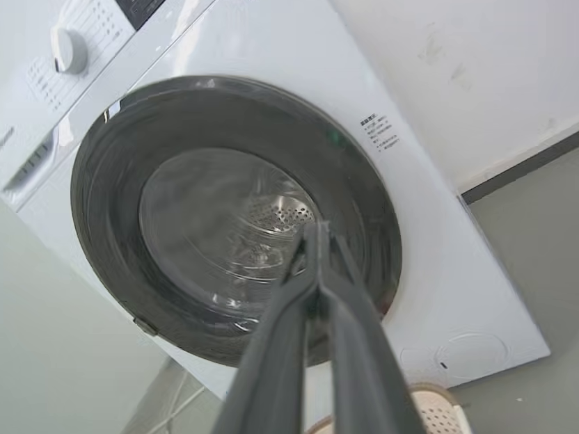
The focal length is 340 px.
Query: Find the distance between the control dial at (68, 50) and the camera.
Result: The z-distance from the camera to the control dial at (68, 50) is 437 mm.
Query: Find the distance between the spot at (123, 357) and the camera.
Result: The z-distance from the camera to the spot at (123, 357) is 1354 mm.
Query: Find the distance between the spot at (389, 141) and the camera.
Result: The z-distance from the camera to the spot at (389, 141) is 411 mm.
